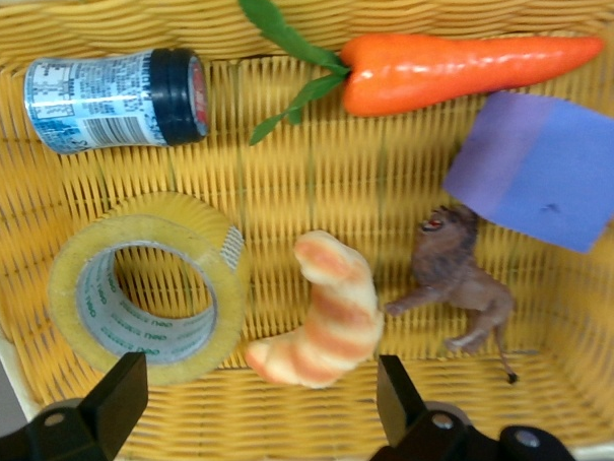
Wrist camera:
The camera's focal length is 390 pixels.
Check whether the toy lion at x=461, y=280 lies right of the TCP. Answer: yep
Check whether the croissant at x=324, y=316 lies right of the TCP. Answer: yep
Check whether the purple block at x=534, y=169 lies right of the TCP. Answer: yep
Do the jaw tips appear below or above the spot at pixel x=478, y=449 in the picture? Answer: above
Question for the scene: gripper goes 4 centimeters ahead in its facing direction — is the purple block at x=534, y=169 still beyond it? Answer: nope
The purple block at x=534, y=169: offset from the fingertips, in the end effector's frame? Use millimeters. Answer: right by 125 millimeters, then up by 81 millimeters, then forward by 28 millimeters
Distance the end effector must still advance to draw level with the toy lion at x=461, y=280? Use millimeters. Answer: 74 millimeters
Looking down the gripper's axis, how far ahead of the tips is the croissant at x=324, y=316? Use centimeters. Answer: 8.3 centimeters
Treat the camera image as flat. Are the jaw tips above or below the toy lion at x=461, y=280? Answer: below
